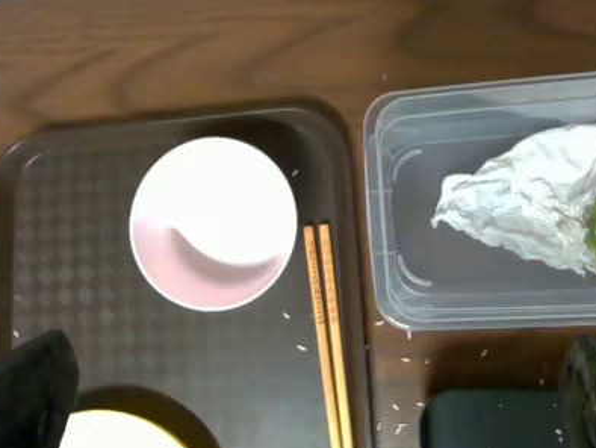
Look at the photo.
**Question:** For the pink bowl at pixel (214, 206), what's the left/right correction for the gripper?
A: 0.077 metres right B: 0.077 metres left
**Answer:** B

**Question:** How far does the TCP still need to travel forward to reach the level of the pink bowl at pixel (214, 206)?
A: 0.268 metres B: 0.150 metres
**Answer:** A

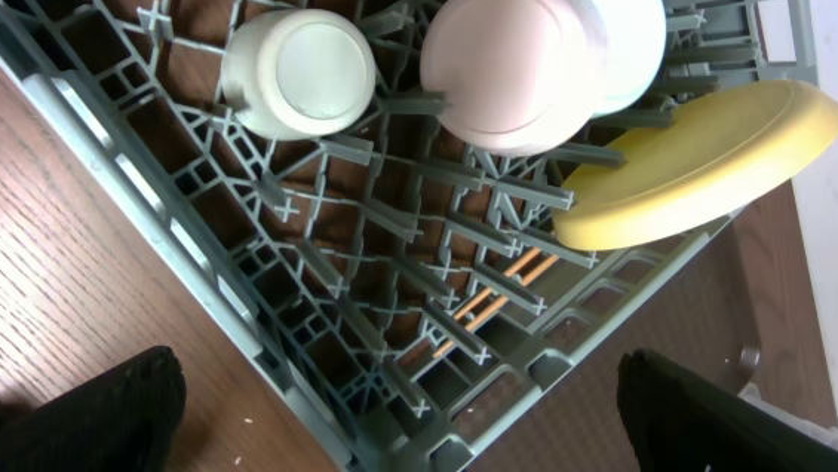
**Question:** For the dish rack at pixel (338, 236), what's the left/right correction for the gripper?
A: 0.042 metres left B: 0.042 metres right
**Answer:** A

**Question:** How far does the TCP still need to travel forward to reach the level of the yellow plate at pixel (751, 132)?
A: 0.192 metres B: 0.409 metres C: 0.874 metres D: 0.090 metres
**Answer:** A

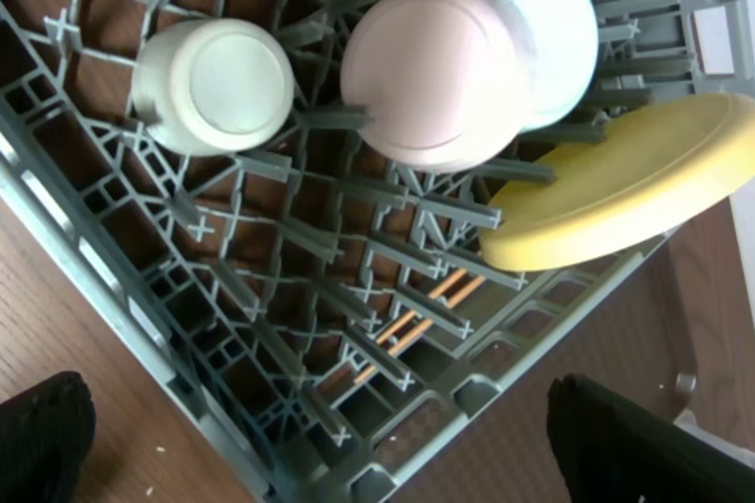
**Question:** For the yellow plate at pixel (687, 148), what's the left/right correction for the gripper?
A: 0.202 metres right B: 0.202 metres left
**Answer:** A

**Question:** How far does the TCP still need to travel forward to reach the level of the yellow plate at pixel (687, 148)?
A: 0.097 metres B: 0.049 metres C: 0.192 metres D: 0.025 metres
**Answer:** C

